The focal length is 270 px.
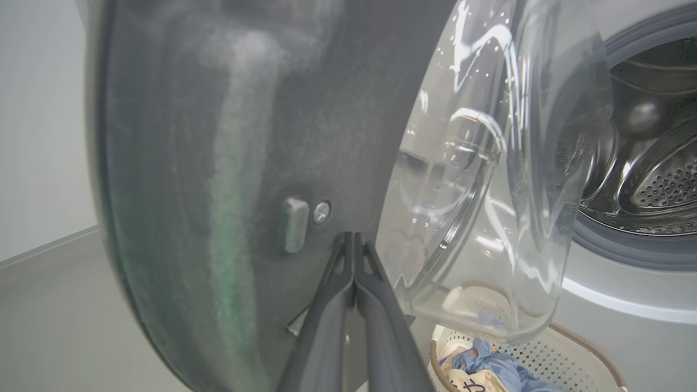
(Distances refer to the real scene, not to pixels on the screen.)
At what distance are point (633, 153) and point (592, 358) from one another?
460 mm

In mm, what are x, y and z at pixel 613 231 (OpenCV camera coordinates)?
(430, 37, 419)

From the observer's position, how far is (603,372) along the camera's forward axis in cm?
43.4

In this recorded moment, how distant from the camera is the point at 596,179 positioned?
63.6 cm

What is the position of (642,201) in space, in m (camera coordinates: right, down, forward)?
(0.680, -0.018, 0.588)

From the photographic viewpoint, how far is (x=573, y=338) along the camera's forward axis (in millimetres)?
473

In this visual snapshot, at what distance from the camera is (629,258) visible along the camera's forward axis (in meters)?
0.402

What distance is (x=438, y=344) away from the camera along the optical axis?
479 millimetres

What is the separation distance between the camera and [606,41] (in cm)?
31.2

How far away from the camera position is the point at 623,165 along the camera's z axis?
0.597 meters

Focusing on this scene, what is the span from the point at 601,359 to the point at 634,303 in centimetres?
11.4

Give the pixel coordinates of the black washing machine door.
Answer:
(218, 136)

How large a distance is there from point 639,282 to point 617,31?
0.374 m

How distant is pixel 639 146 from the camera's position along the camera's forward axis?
0.562 m
